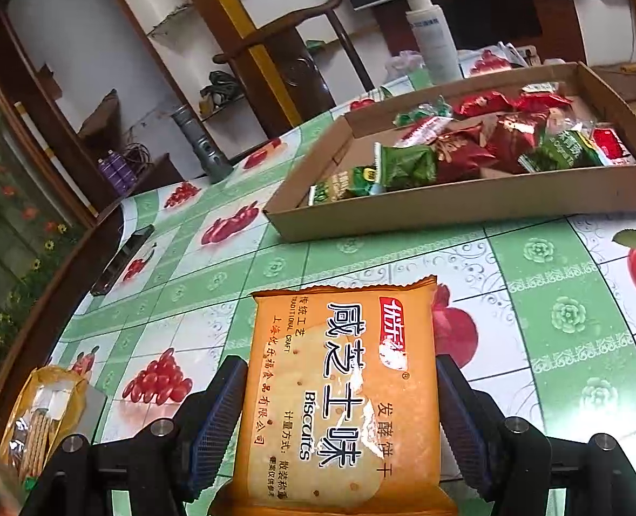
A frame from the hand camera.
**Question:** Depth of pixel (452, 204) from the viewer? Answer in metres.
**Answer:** Pixel (452, 204) sits about 0.195 metres away.

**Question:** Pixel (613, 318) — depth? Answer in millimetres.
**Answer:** About 112 millimetres.

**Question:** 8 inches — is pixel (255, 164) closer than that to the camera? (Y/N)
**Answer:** N

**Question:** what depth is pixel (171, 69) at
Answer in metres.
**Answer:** That's 1.195 metres.

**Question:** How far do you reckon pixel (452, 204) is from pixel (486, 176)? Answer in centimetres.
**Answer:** That's roughly 4.0 centimetres.

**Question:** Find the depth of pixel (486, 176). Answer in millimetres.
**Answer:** I'd estimate 203 millimetres.

